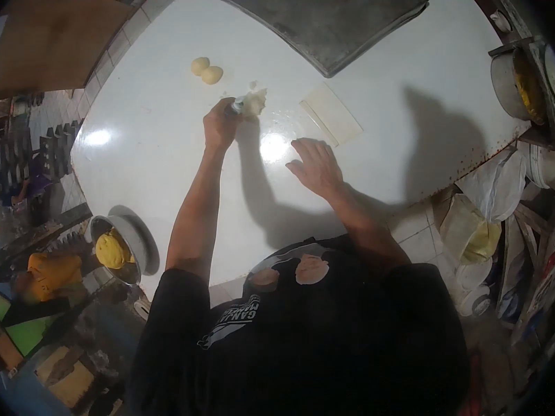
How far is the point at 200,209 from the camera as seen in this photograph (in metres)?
0.37

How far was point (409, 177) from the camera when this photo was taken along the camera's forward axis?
48.6cm

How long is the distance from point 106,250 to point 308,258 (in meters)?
0.79

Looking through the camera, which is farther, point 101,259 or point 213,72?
point 101,259

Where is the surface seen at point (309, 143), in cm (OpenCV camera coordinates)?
(7.8, -15.4, 49.0)

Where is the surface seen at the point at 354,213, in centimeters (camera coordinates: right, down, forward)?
(17.2, 1.3, 45.6)

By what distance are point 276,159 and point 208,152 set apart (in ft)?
0.66

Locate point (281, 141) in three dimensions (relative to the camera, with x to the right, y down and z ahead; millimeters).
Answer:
(11, -176, 542)

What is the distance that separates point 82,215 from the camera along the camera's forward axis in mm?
1899

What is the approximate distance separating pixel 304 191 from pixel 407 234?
1.11 meters

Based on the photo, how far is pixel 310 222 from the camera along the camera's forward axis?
24.15 inches

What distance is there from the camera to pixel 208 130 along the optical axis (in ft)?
1.39

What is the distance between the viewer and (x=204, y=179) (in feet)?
1.29

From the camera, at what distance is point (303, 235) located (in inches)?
24.72

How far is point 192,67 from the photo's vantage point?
1.562ft

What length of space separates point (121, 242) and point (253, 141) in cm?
65.3

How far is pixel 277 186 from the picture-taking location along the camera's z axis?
0.59m

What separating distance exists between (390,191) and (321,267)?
1.038 feet

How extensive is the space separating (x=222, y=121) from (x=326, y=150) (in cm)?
25.5
